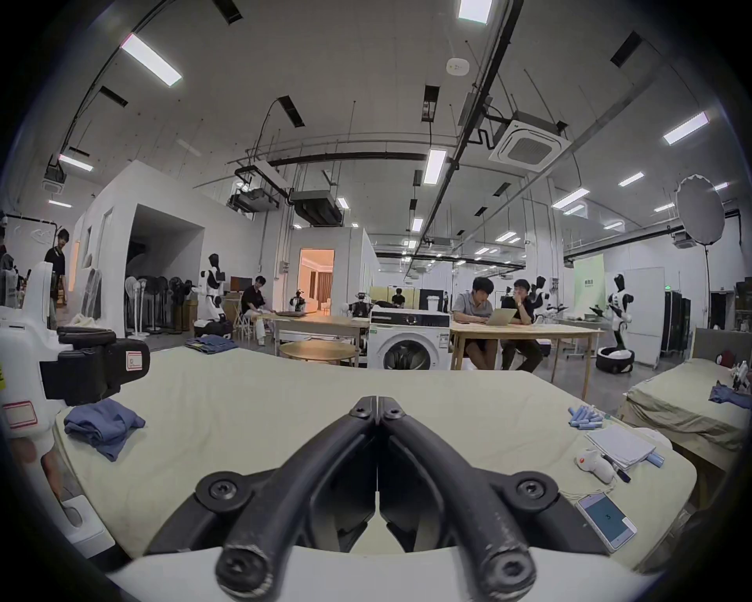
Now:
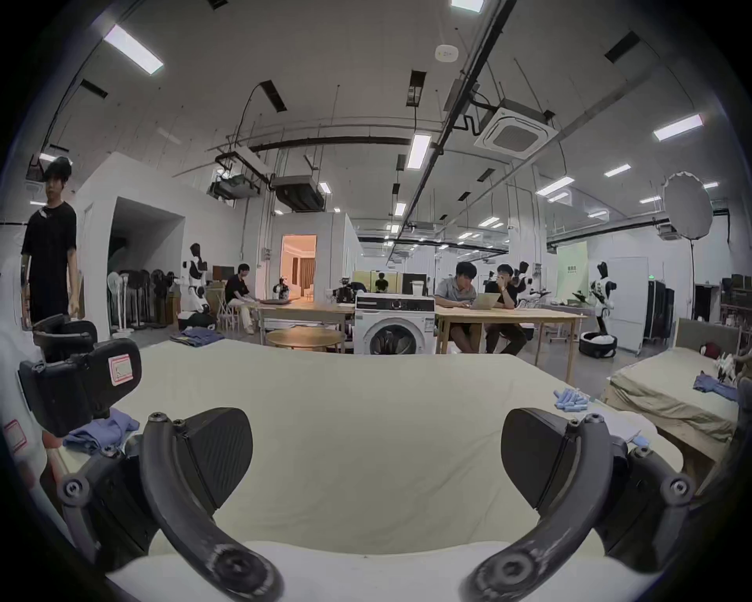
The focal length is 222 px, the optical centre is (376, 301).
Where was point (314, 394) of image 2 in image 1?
[323, 407]
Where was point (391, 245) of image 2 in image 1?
[409, 260]
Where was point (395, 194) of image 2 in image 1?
[412, 210]
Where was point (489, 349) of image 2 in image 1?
[505, 366]
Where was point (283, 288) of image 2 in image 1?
[300, 301]
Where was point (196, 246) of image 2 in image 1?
[215, 256]
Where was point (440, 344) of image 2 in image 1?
[455, 360]
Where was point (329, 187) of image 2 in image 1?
[347, 202]
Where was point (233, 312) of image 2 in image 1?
[249, 323]
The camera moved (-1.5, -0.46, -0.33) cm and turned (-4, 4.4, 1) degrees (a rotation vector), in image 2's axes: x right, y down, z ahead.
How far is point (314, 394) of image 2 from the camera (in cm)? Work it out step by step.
In image 1: (323, 407)
Lens distortion: too large to triangulate
Depth ≈ 66.3 cm
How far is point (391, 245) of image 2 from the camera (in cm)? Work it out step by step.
In image 1: (409, 260)
Lens distortion: small
Corrected for the turn = (409, 260) rotated by (4, -4.4, -1) degrees = (391, 244)
Parallax in y = 244 - 245 = -1 px, too small to triangulate
Depth ≈ 916.1 cm
